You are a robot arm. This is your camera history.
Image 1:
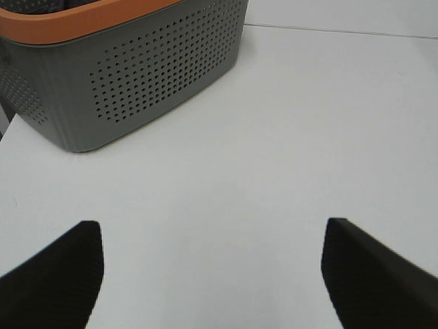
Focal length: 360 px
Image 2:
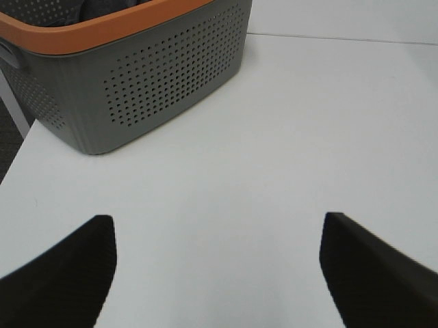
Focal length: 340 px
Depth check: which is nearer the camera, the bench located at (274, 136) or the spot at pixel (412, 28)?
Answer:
the bench located at (274, 136)
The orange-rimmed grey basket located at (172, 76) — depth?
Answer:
0.456 m
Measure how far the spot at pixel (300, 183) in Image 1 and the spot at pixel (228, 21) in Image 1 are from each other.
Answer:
0.245 m
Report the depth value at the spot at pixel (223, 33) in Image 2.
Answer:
0.493 m
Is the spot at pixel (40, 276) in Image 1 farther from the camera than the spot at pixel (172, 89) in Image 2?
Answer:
nope
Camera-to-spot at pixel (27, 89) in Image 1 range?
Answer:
0.393 m
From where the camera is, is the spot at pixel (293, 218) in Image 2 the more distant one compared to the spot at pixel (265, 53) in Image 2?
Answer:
nope
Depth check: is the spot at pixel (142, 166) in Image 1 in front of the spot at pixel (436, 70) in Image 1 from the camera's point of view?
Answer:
yep
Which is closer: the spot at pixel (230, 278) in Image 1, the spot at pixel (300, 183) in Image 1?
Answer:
the spot at pixel (230, 278) in Image 1
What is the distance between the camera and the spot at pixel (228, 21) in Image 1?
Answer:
0.501 m
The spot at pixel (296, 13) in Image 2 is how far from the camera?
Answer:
0.774 m
